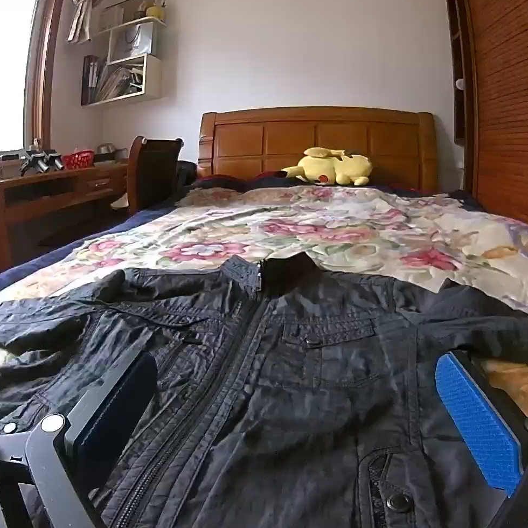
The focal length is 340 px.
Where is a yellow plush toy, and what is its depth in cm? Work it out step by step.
Location: (324, 166)
Opposite edges: (299, 162), (370, 172)
Apparent size = sqrt((370 - 299)^2 + (172 - 162)^2) = 72 px
Real size ≈ 37.3 cm
Depth = focal length * real size / apparent size = 340 * 37.3 / 72 = 176.1 cm
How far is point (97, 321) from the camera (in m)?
0.349
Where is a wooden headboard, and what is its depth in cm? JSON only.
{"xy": [249, 144], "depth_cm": 186.9}
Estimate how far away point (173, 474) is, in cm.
16.9
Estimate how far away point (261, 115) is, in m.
1.844
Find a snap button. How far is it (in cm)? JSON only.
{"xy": [398, 501], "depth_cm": 14.6}
